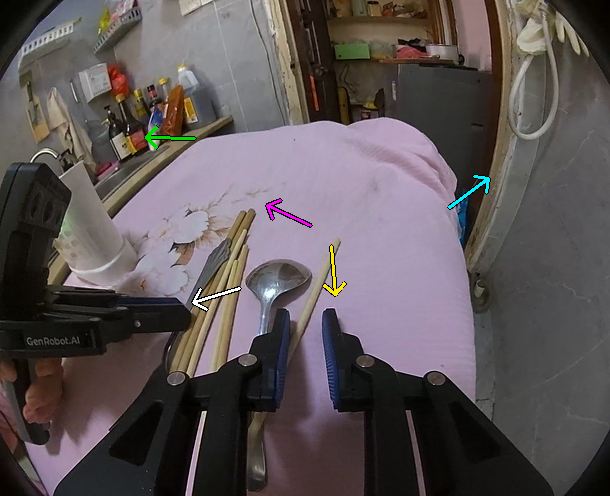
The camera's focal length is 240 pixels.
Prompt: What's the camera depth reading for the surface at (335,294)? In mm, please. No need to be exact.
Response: 144 millimeters

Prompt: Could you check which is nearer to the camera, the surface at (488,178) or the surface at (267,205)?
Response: The surface at (267,205)

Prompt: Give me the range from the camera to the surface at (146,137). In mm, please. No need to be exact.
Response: 633 millimeters

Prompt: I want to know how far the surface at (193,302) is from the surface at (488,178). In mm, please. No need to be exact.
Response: 951 millimeters

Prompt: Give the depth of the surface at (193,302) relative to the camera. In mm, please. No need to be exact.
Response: 160 millimeters

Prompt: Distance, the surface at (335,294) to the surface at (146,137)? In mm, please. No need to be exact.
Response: 888 millimeters

